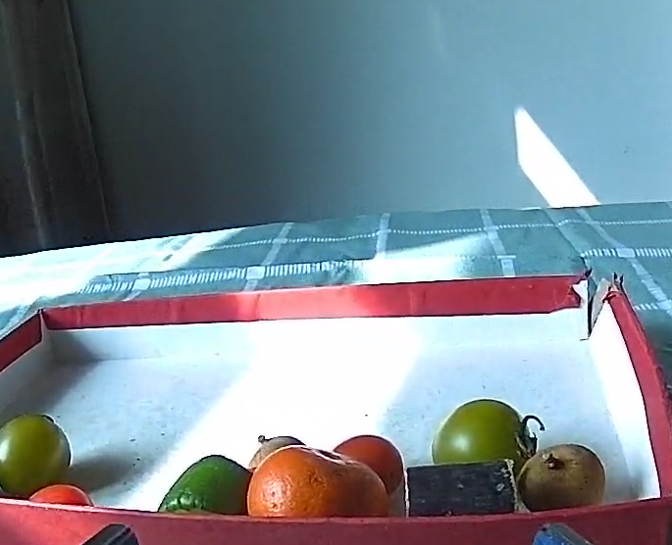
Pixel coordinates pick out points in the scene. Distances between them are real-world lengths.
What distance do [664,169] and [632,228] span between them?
526mm

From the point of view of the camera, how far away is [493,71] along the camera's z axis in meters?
1.081

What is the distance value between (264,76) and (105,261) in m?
0.664

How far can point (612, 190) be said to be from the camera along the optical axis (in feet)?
3.485

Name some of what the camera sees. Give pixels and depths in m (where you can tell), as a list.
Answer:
- brown round fruit [561, 477]: 0.220 m
- green avocado [206, 485]: 0.227 m
- dark cut block [463, 488]: 0.206 m
- green tomato [482, 432]: 0.243 m
- small red tomato [60, 494]

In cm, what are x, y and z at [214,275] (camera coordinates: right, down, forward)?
(-8.9, 0.2, 53.6)

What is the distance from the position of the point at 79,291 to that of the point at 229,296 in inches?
8.34

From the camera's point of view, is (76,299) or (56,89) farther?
(56,89)

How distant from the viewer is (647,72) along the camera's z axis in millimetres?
991

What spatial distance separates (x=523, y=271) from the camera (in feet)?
1.579

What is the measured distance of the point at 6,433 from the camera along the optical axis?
0.270 meters

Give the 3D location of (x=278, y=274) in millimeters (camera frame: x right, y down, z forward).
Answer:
(-41, 1, 522)

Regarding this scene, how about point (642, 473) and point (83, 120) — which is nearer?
point (642, 473)

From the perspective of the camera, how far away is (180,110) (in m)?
1.294

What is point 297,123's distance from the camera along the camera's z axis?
4.013ft

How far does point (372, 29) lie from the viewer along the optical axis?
3.719 ft

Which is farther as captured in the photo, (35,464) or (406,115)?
(406,115)

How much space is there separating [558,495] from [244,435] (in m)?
0.143
